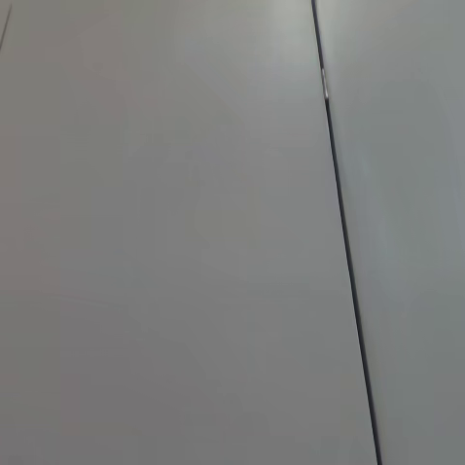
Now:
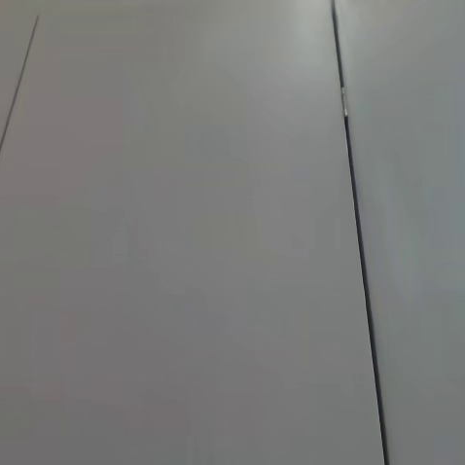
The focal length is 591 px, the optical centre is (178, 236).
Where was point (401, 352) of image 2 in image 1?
[390, 348]
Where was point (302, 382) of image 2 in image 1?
[288, 382]
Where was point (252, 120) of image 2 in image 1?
[232, 112]
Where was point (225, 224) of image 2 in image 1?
[206, 220]
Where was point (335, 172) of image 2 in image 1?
[318, 164]
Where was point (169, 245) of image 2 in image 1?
[149, 244]
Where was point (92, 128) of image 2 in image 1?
[68, 125]
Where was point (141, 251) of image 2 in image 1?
[120, 251]
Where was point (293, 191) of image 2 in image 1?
[275, 184]
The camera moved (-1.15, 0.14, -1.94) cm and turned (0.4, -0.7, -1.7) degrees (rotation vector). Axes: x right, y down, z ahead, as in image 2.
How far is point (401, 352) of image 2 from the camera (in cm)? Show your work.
Match in image 1: (390, 348)
Lens distortion: small
Corrected for the turn = (390, 348) rotated by (-0.4, 0.7, 1.7) degrees = (395, 359)
Shift in y = 359 - 352 = 7 px, too small to triangulate
Estimated depth ≈ 49.2 cm
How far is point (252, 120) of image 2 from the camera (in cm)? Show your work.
Match in image 1: (232, 112)
Lens distortion: small
Corrected for the turn = (232, 112) rotated by (-0.4, 0.7, 1.7) degrees = (243, 118)
Shift in x = 243 - 252 = -9 px, too small to triangulate
Estimated depth ≈ 65.4 cm
